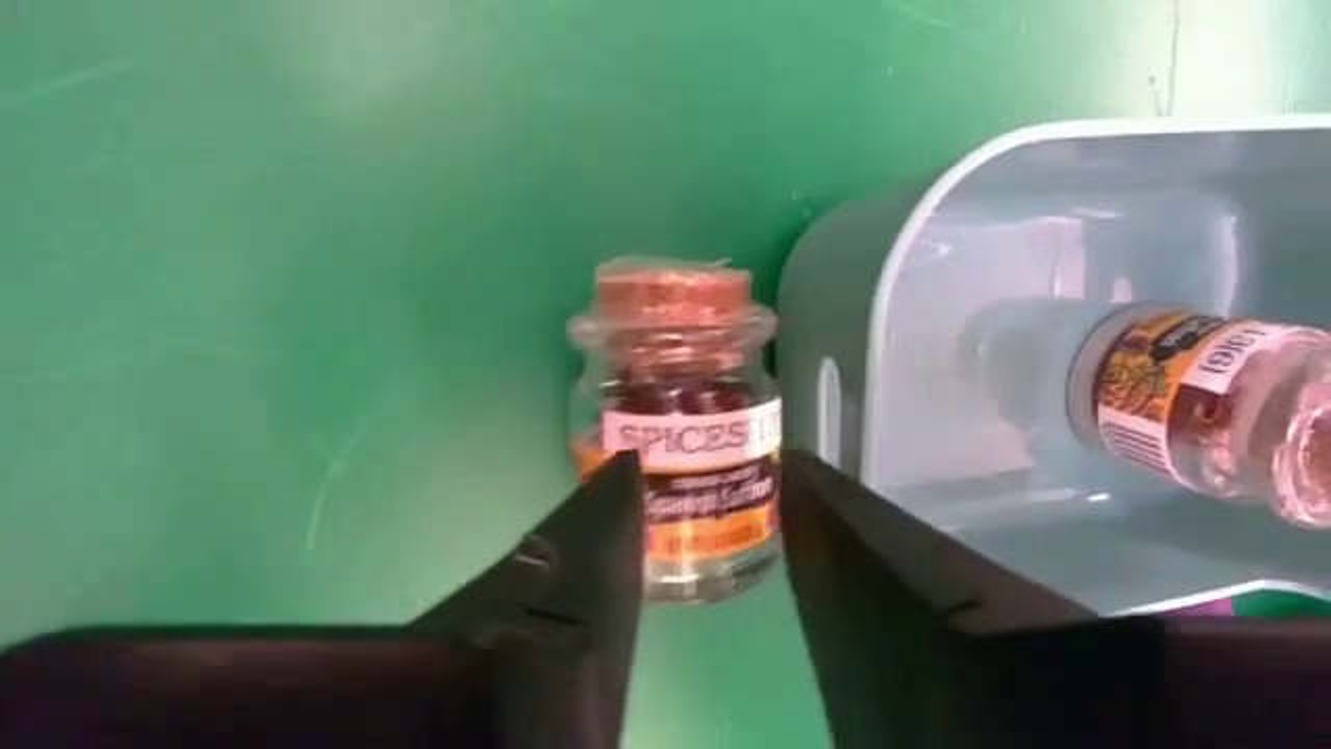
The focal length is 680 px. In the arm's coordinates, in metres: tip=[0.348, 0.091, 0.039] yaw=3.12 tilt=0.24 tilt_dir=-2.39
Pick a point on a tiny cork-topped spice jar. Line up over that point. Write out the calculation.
Tiny cork-topped spice jar: at (676, 469)
Going straight down, the gripper lands at: (715, 471)
Error right in the picture ≈ -0.006 m
Error up in the picture ≈ 0.001 m
Picture right, in the arm's axes = (cos(yaw), sin(yaw)) = (cos(3.12), sin(3.12)) = (-1.000, 0.022)
Picture up, in the arm's axes = (-sin(yaw), cos(yaw)) = (-0.022, -1.000)
Move = error right × picture right + error up × picture up = -0.006 × (-1.000, 0.022) + 0.001 × (-0.022, -1.000) = (0.006, -0.001) m
New position = tip + move = (0.348, 0.091) + (0.006, -0.001) = (0.354, 0.090) m
Distance to move = √(0.006² + (-0.001)²) = 0.006 m
Already lined up (within 0.02 m)? 0.006 < 0.02, so yes
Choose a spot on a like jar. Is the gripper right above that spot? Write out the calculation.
Like jar: at (1205, 406)
Going straight down, the gripper lands at: (715, 471)
Error right in the picture ≈ 0.109 m
Error up in the picture ≈ 0.005 m
Picture right, in the arm's axes = (cos(yaw), sin(yaw)) = (cos(3.12), sin(3.12)) = (-1.000, 0.022)
Picture up, in the arm's axes = (-sin(yaw), cos(yaw)) = (-0.022, -1.000)
Move = error right × picture right + error up × picture up = 0.109 × (-1.000, 0.022) + 0.005 × (-0.022, -1.000) = (-0.109, -0.003) m
New position = tip + move = (0.348, 0.091) + (-0.109, -0.003) = (0.239, 0.088) m
Distance to move = √((-0.109)² + (-0.003)²) = 0.109 m
Lined up (within 0.02 m)? 0.109 ≥ 0.02, so no
